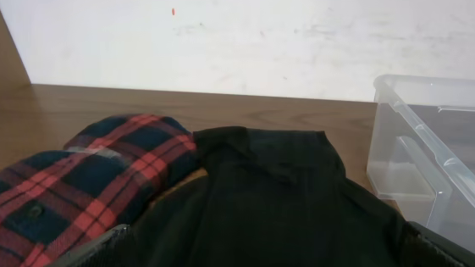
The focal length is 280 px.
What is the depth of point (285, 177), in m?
0.31
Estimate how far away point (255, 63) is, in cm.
56.0
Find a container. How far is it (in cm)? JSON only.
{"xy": [449, 164], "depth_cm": 20.1}
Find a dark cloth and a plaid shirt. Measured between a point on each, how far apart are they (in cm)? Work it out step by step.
Dark cloth: pixel (272, 225), depth ≈ 25.7 cm
Plaid shirt: pixel (78, 190), depth ≈ 25.1 cm
Offset across the image ≈ 18.2 cm
Depth offset = 25.7 - 25.1 = 0.6 cm
Distance = sqrt(offset across the image^2 + depth offset^2) = sqrt(18.2^2 + 0.6^2) = 18.2 cm
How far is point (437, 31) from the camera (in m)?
0.51
